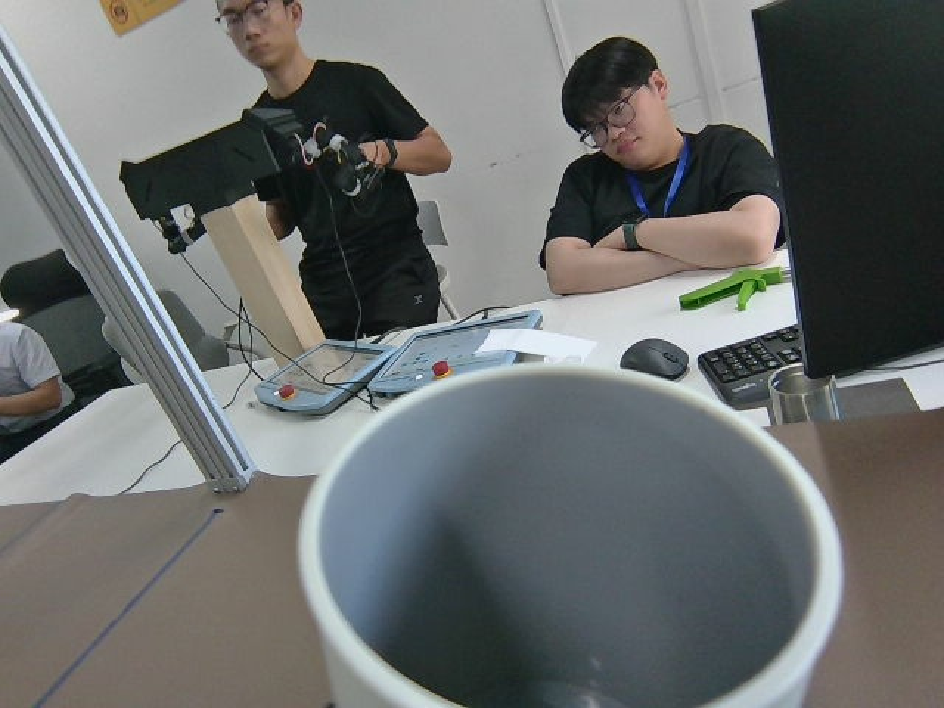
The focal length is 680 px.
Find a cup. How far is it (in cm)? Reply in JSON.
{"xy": [539, 534], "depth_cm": 15.1}
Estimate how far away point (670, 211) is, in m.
1.383
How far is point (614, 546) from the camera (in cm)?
14.7
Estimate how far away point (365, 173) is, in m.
1.448
